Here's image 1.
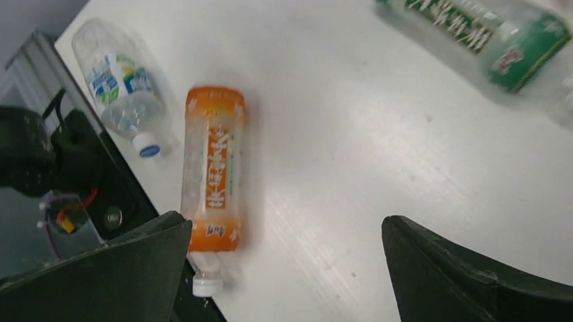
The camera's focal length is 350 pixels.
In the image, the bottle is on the left.
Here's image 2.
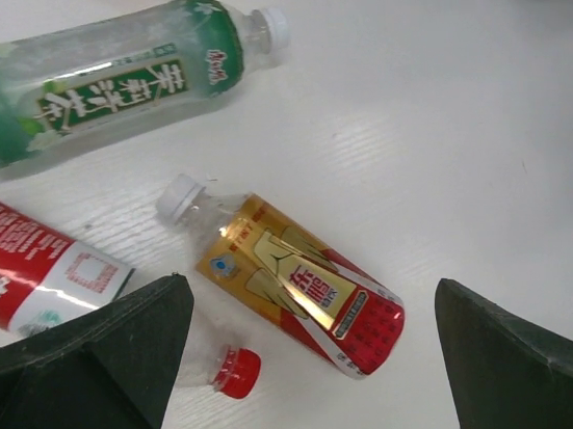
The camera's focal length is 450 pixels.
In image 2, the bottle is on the left.
